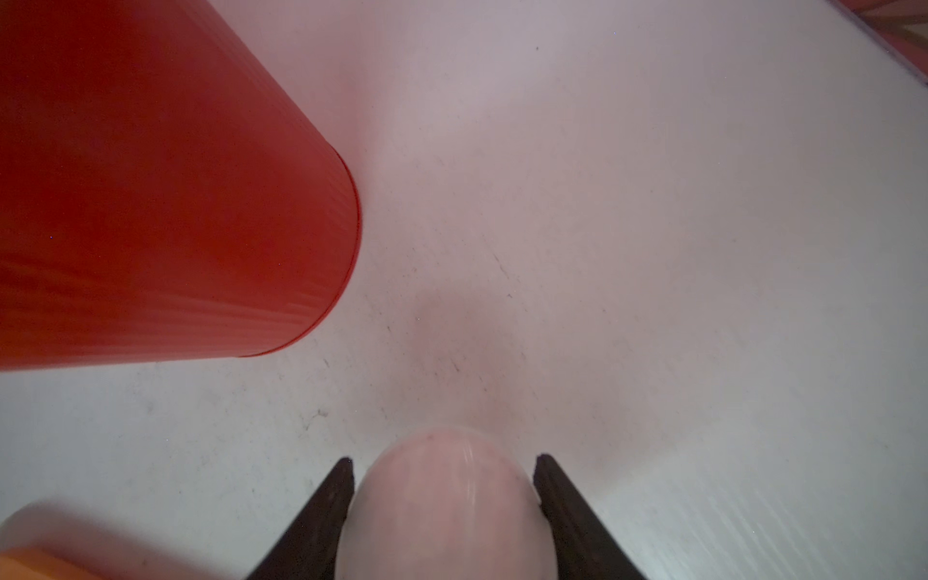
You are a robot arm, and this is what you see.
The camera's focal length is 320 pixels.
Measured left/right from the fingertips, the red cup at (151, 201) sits 61 millimetres to the left.
